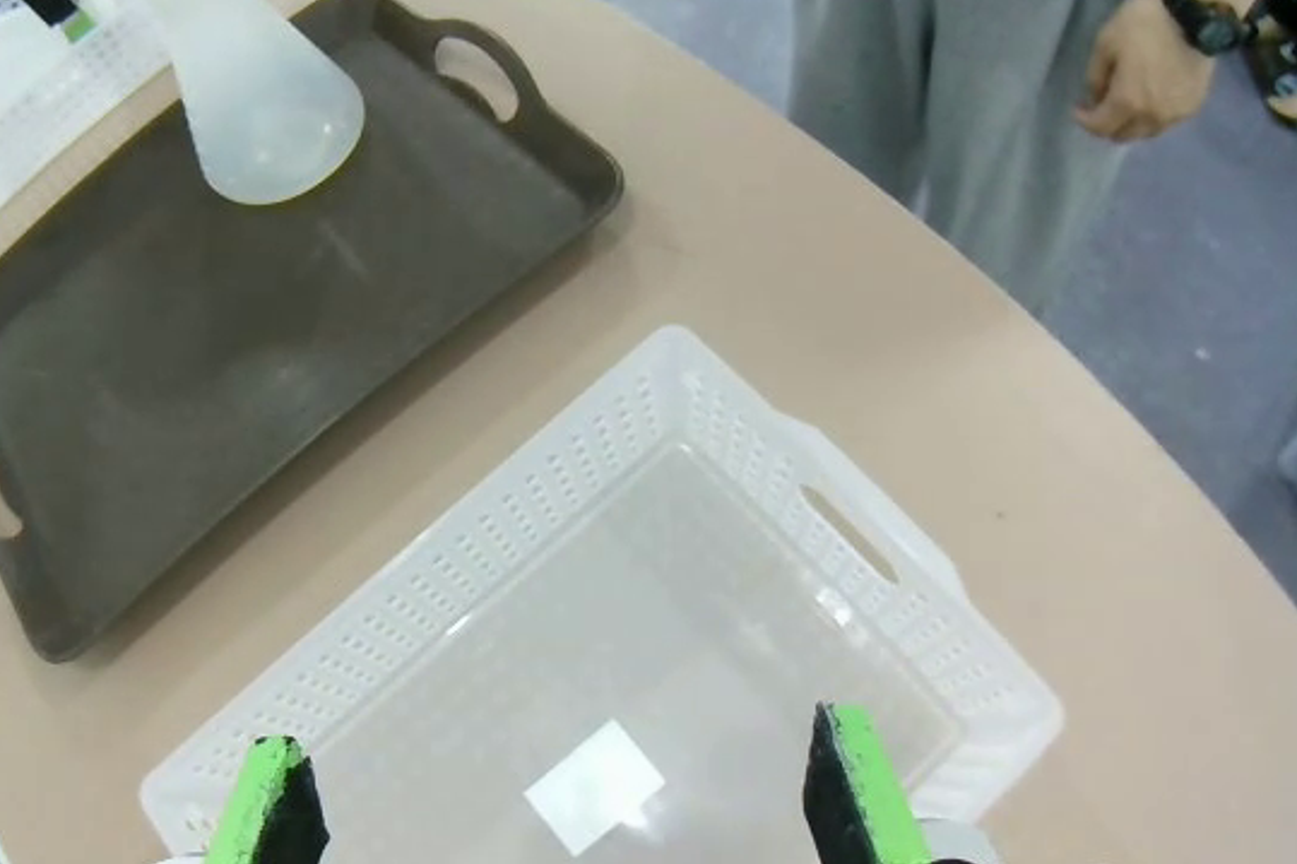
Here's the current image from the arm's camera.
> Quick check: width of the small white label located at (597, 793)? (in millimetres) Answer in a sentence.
Edge to edge, the small white label located at (597, 793) spans 51 mm.
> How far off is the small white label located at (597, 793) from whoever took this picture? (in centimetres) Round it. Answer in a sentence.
From where the picture was taken, the small white label located at (597, 793) is about 36 cm away.
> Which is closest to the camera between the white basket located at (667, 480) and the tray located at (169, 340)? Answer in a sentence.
The nearer to the camera, of the white basket located at (667, 480) and the tray located at (169, 340), is the white basket.
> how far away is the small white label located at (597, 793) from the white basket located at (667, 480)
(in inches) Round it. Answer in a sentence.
Taking depth into account, the white basket located at (667, 480) and the small white label located at (597, 793) are 6 in apart.
